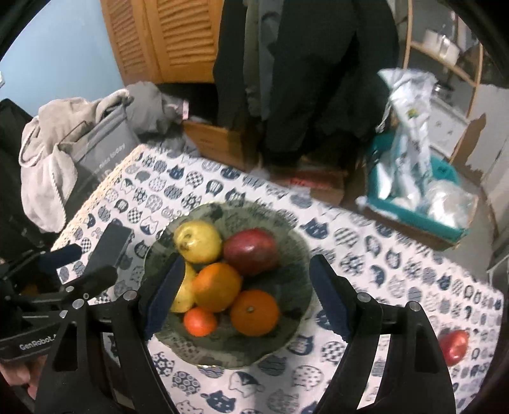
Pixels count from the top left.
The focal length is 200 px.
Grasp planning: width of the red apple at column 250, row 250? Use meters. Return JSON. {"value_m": 0.070}
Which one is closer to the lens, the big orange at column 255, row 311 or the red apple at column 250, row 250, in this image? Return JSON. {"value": "big orange"}
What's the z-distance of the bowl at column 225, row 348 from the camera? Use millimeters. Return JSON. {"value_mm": 221}
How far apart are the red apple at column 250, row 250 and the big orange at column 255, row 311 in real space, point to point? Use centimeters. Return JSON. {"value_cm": 7.6}
